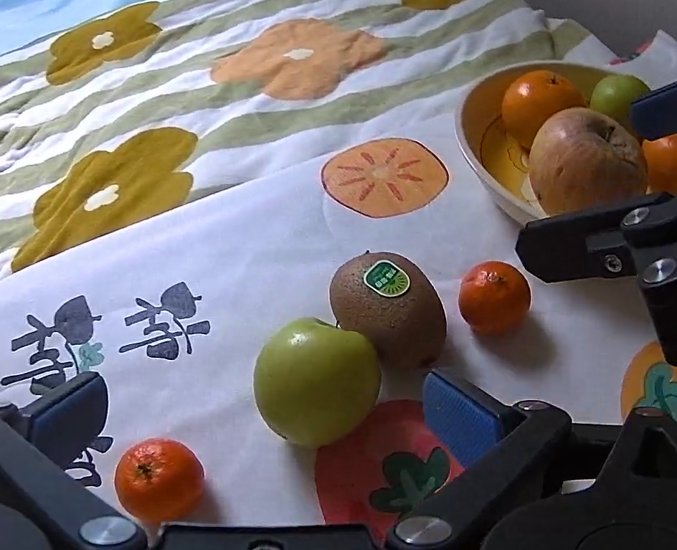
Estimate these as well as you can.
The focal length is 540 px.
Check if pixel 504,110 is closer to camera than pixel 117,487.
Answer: Nope
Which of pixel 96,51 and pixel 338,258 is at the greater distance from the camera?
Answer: Pixel 96,51
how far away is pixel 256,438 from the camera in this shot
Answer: 23.9 centimeters
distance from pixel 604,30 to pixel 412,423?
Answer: 104.6 centimeters
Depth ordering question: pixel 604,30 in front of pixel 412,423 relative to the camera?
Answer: Nope
